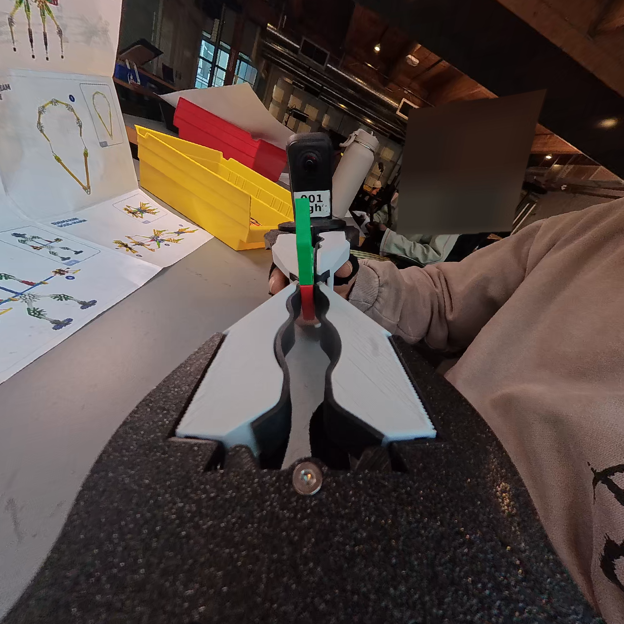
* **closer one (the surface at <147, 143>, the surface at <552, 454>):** The surface at <552, 454>
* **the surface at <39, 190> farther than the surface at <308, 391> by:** 4.2 cm
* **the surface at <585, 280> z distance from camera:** 26.8 cm
